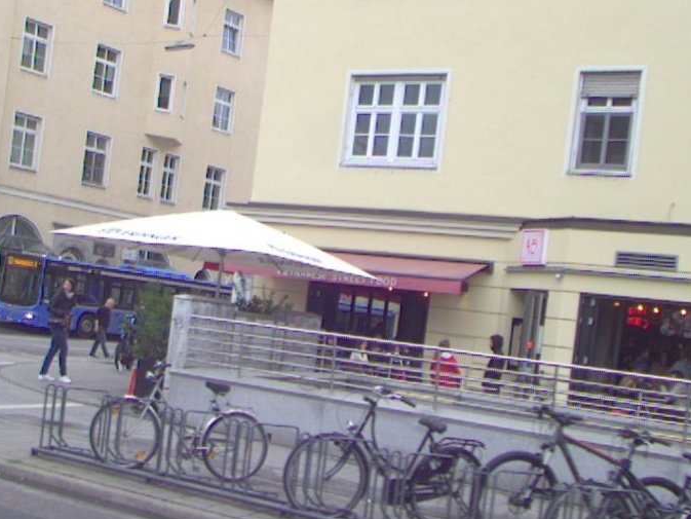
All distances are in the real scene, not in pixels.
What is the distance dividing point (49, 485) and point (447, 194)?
1407 cm

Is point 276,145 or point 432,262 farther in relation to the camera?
point 276,145

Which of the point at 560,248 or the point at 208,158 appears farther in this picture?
the point at 208,158

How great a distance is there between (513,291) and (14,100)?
1080 inches

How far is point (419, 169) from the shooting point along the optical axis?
21.8 meters

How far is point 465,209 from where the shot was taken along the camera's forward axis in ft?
69.8

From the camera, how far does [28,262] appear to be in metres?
36.7

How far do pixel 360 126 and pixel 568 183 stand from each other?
17.0 feet

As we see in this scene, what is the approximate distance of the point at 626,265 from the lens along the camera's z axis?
1873 centimetres

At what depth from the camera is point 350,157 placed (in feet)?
74.5

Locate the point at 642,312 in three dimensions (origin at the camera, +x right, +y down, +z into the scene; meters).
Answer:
(5.49, 0.98, 19.42)

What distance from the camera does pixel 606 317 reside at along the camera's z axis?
2223 centimetres

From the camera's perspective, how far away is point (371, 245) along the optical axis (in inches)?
867

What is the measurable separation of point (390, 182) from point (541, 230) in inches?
148

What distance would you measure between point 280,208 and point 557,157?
20.0 feet

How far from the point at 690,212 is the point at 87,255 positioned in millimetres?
30646

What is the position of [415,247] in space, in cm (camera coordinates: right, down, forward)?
(144, -23, 2154)

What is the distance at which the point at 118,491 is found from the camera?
8.34 metres

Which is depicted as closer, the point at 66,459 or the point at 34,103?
the point at 66,459

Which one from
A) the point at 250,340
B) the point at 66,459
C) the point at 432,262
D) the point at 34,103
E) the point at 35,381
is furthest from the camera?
the point at 34,103

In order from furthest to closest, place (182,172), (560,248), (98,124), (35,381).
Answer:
(182,172)
(98,124)
(560,248)
(35,381)

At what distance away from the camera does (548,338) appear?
1933 centimetres

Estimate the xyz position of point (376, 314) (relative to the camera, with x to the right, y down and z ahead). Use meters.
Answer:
(0.90, 1.63, 30.89)
